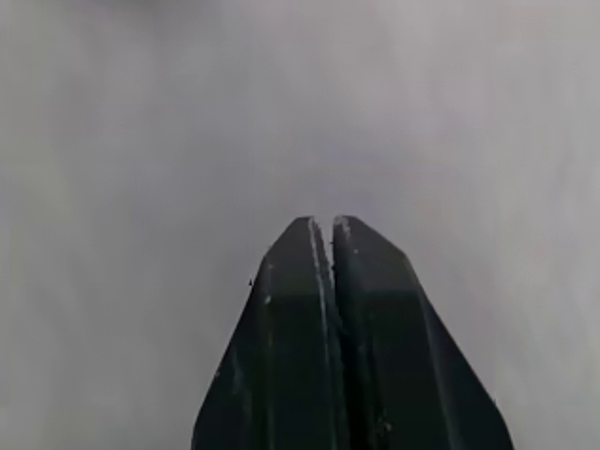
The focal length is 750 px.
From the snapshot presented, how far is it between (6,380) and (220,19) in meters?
0.074

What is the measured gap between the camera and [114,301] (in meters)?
0.113

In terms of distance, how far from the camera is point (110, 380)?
0.108 metres

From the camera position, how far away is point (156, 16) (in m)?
0.132

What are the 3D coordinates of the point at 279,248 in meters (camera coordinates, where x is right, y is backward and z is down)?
(-0.003, -0.089, 0.003)

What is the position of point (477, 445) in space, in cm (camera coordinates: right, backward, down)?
(1.5, -6.9, 1.9)

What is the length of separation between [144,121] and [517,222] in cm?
7.6

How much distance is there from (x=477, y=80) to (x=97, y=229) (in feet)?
0.295

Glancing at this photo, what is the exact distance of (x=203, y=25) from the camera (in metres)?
0.137

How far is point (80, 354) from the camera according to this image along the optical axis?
108mm

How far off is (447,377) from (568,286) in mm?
86

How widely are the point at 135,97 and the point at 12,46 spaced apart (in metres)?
0.022

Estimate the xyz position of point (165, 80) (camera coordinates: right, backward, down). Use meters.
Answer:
(-0.024, -0.129, -0.026)

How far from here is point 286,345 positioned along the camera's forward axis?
2.85 inches

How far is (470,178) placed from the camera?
5.98 inches

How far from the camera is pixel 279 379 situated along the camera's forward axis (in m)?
0.069

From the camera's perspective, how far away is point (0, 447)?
10.1cm
